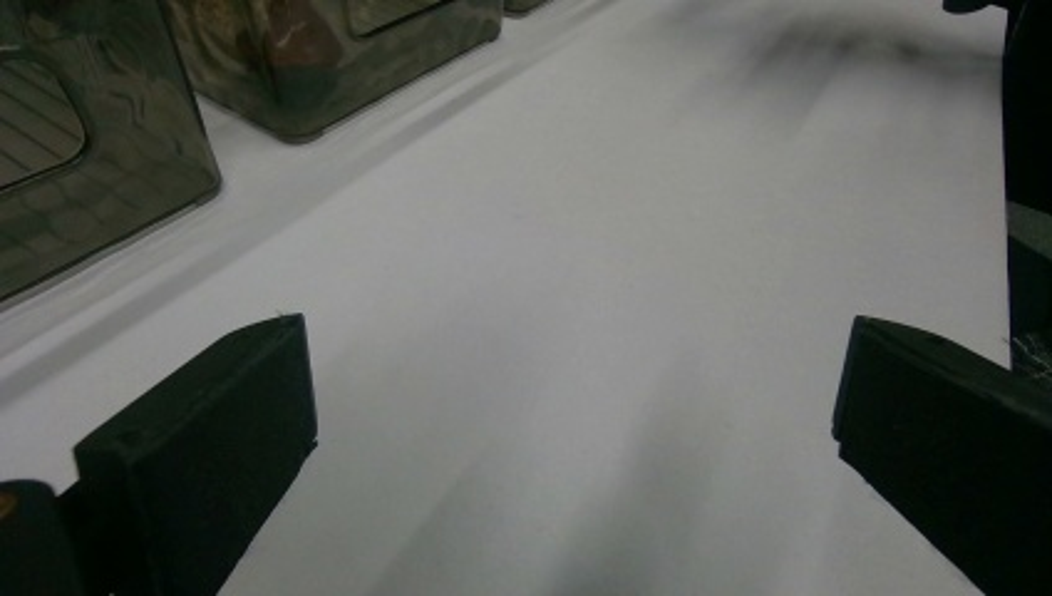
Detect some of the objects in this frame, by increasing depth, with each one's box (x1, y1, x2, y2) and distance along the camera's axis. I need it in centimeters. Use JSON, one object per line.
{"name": "transparent plastic bin", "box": [0, 0, 221, 300], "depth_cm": 15.3}
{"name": "transparent plastic bin", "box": [164, 0, 504, 142], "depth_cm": 19.8}

